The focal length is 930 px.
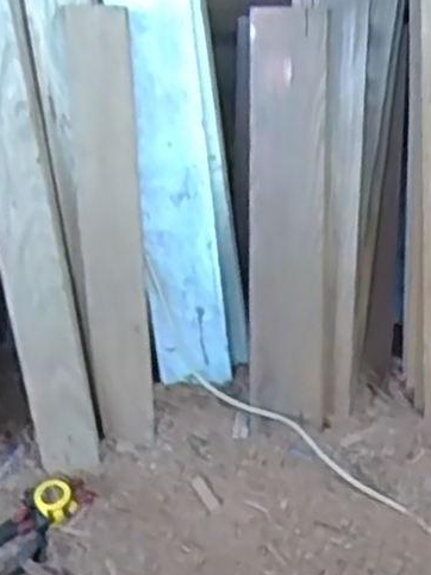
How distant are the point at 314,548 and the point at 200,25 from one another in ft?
2.580

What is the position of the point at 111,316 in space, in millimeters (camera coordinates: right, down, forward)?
(-162, 45, 1468)

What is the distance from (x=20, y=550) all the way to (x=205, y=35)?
2.683 feet

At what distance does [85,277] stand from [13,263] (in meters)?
0.107

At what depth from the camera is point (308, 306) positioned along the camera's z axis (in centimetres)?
149.4

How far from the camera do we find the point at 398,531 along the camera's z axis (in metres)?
1.343

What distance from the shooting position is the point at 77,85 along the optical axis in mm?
1330

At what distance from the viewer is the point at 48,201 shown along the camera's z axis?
4.554 feet

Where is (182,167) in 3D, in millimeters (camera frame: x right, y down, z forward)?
(-50, -188, 1461)

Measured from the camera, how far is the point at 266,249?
149.5cm

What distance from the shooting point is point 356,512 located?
1385 millimetres

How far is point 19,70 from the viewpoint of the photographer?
131.1cm

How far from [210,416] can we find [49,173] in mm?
479

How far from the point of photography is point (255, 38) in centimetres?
136.6

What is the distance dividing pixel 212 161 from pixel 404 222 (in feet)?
1.068

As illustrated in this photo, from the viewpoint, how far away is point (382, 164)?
144.6cm

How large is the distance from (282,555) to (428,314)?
0.428 metres

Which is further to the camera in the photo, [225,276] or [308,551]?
[225,276]

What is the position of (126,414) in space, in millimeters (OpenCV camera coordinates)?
(-144, 208, 1530)

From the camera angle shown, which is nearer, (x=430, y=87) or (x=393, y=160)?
(x=430, y=87)
